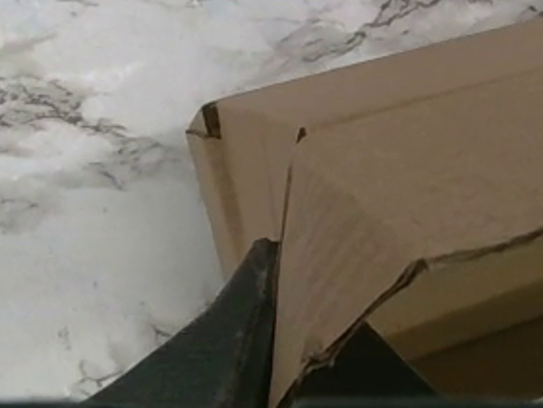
(1) Guess how far the point at <0, 273> is from the lens. (in centimetres) No need to be exact.
Solution: 26
(2) From where this photo was taken, how far away is the point at <335, 358>? (in centimetres) No need to be exact.
Solution: 9
(3) closer one? the point at <269, 374> / the point at <194, 242>
Solution: point at <269, 374>
(4) Is the camera more than 19 cm away from the point at <182, 273>? Return a boolean.
Solution: True
(5) Checking: how far is the point at <12, 89> from my camera right now? (in centimetres) No need to be exact.
Solution: 25
